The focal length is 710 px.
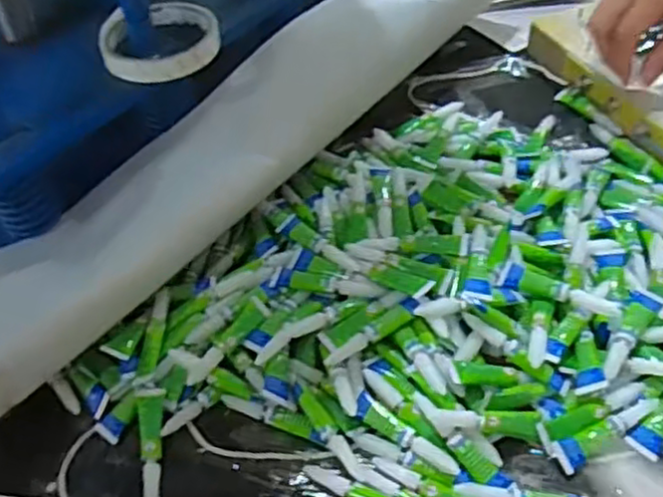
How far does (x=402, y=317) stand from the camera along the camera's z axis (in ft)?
1.624

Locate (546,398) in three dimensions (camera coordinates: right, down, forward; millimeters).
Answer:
(142, 100, 478)

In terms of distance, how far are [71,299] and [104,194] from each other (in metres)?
0.090

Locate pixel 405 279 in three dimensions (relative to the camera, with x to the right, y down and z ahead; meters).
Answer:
(0.053, 0.022, 0.514)

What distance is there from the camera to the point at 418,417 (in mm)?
458

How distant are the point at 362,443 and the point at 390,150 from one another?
0.286m

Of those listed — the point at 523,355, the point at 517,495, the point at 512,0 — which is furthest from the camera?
the point at 512,0

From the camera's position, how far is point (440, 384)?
0.464 metres

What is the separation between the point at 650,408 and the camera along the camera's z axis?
1.553 ft

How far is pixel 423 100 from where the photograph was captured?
74.3 cm

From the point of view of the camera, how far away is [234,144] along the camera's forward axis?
0.559 meters

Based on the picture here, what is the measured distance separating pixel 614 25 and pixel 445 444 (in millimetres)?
392

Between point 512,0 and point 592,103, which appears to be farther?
point 512,0

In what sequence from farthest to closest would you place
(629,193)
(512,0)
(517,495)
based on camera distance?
(512,0), (629,193), (517,495)

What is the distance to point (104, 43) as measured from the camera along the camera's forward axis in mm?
521

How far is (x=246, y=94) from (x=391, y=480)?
1.033 ft

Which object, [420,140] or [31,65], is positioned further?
[420,140]

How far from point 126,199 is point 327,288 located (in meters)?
0.164

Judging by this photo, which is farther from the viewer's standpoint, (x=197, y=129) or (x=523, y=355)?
(x=197, y=129)

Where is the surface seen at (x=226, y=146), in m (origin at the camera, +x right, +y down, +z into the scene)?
(-0.084, -0.081, 0.556)

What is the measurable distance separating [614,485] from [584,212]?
8.54 inches

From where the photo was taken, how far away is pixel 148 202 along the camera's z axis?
0.526 meters

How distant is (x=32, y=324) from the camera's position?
0.452 meters
